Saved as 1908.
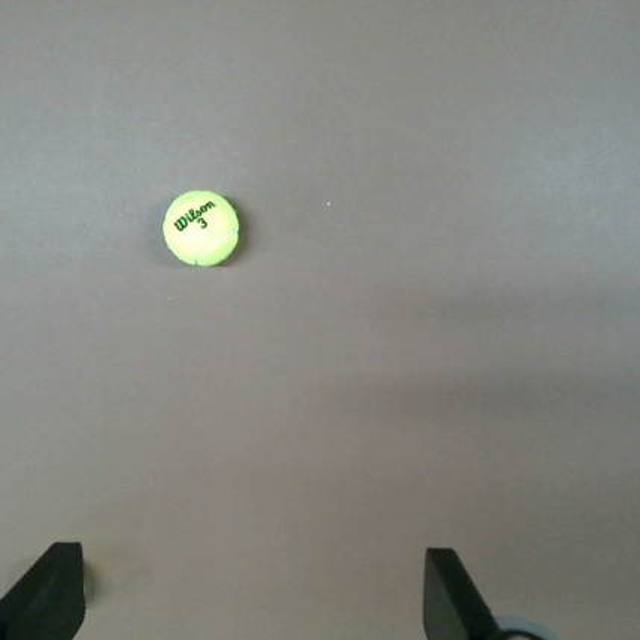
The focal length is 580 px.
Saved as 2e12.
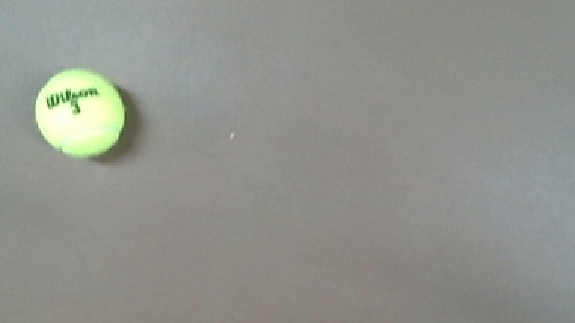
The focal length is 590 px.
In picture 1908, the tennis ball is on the left.
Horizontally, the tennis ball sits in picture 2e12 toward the left.
